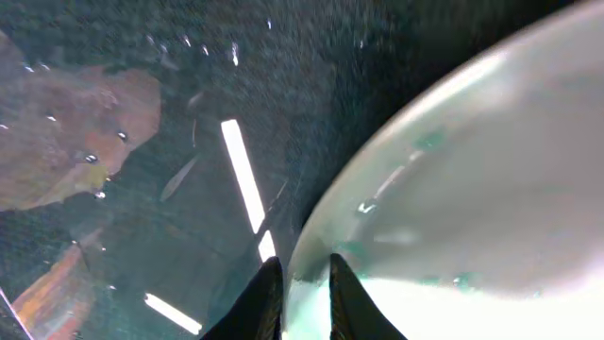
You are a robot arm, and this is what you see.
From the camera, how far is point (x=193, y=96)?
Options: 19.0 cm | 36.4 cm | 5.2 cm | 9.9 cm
9.9 cm
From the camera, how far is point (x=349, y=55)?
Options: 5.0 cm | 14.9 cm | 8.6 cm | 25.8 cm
8.6 cm
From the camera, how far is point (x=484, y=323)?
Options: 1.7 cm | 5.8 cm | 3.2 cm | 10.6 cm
10.6 cm
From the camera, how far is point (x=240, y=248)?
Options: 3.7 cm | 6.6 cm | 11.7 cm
11.7 cm
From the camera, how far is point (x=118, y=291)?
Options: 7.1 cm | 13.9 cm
13.9 cm
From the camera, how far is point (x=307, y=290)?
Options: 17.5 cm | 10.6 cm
10.6 cm
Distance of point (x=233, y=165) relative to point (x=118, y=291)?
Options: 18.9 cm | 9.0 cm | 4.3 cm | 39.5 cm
9.0 cm
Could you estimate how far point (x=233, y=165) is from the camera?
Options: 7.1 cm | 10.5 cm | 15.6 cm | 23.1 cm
10.5 cm
